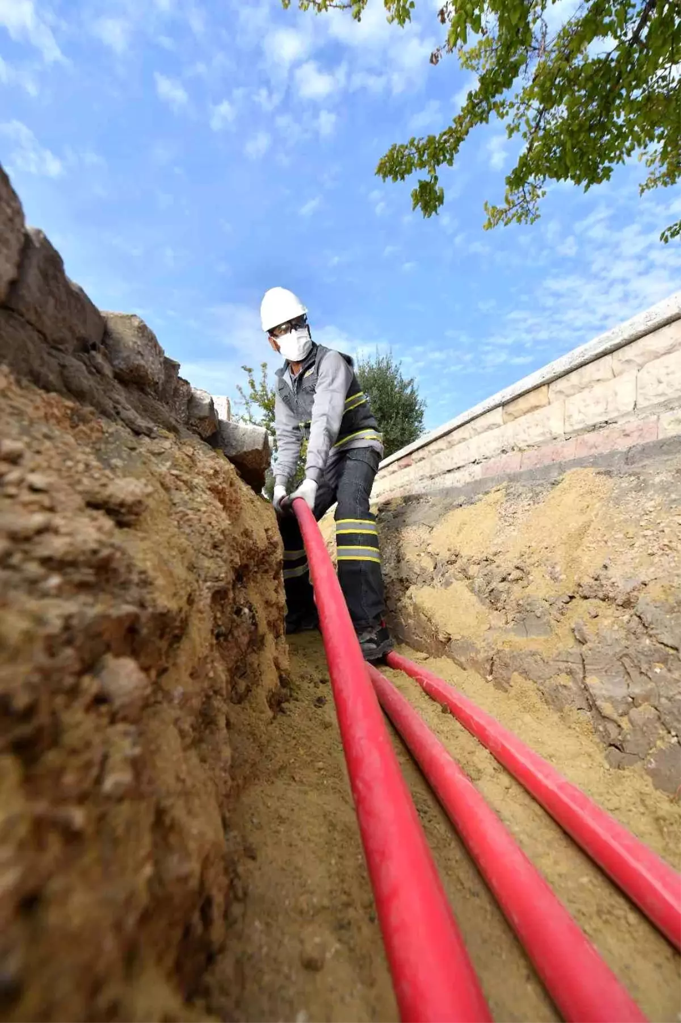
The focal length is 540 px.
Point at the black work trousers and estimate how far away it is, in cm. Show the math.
Position in the image: (347, 545)
Edges: (353, 448), (355, 628)
Size in pixels = √((355 − 353)² + (628 − 448)²) = 180 px
True size ≈ 75.9 cm
Distance from the camera = focal length × true size / size in pixels = 540 × 75.9 / 180 = 227.7 cm
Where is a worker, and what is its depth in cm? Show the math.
Position in the image: (328, 472)
Edges: (289, 291), (365, 659)
Size in pixels = √((365 − 289)² + (659 − 291)²) = 376 px
True size ≈ 167.3 cm
Distance from the camera = focal length × true size / size in pixels = 540 × 167.3 / 376 = 240.3 cm
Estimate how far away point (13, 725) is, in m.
0.717
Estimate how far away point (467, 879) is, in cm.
114.2
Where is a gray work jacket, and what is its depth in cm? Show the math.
Position in the image: (320, 414)
Edges: (309, 477), (333, 350)
Size in pixels = √((333 − 309)² + (477 − 350)²) = 129 px
True size ≈ 60.7 cm
Distance from the camera = focal length × true size / size in pixels = 540 × 60.7 / 129 = 254.1 cm
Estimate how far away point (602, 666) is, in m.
1.534
